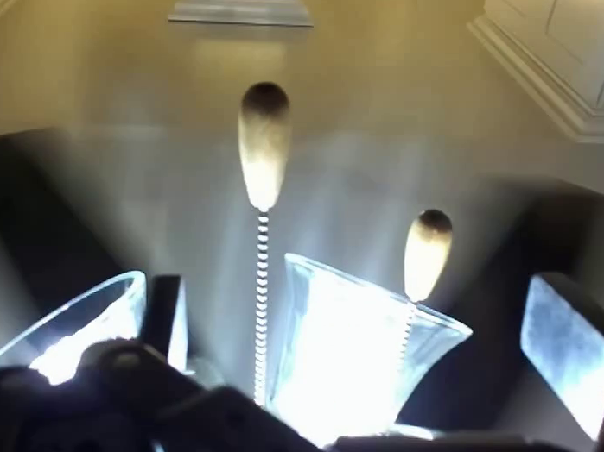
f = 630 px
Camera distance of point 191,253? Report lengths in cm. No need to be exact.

The depth is 118 cm.

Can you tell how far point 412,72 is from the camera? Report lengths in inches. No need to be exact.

That's 84 in.

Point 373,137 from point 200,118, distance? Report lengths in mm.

About 460 mm apart.

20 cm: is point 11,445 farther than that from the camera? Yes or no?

No

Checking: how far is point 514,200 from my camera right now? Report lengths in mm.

Depth: 1478 mm.

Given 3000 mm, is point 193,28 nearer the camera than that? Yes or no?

Yes

